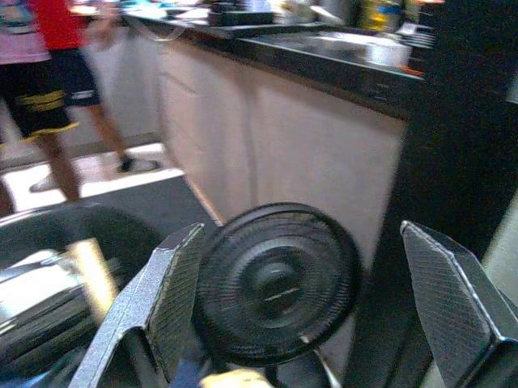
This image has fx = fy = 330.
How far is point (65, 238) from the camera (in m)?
0.34
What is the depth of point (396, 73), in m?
0.44
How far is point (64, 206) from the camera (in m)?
0.35
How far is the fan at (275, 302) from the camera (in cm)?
61.6
